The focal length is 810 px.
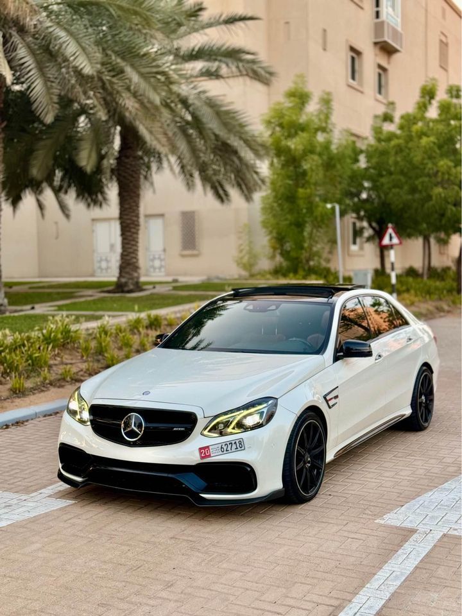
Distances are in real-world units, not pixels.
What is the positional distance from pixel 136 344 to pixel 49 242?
74.9 feet

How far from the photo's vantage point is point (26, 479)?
6.55 metres

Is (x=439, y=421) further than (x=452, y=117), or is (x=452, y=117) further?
(x=452, y=117)

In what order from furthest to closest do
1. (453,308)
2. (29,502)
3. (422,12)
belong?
1. (422,12)
2. (453,308)
3. (29,502)

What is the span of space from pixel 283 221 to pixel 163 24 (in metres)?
11.0

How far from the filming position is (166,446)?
5.34m

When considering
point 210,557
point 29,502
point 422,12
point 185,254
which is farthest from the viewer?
point 422,12

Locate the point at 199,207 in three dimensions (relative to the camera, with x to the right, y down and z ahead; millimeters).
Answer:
(-1202, -3879, 31375)

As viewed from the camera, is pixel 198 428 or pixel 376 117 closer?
pixel 198 428

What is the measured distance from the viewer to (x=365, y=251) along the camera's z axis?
36.3 m

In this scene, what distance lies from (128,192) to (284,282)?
6483 millimetres

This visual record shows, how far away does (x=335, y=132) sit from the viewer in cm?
3262

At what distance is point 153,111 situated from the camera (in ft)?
54.2

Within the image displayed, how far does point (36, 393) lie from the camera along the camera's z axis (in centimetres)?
1014

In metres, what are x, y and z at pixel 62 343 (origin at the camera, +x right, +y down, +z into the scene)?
(-2.47, 0.52, 11.89)

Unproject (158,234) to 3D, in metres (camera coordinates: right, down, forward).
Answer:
(-2.93, -2.95, 32.62)

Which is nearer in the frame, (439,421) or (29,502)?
(29,502)

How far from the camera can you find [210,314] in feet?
23.7

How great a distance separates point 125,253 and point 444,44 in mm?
29936

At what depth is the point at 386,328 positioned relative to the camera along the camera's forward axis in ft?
25.2

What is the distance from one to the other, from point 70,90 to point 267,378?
11255 mm

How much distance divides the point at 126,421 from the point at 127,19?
39.0ft

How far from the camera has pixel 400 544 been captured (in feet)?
16.2
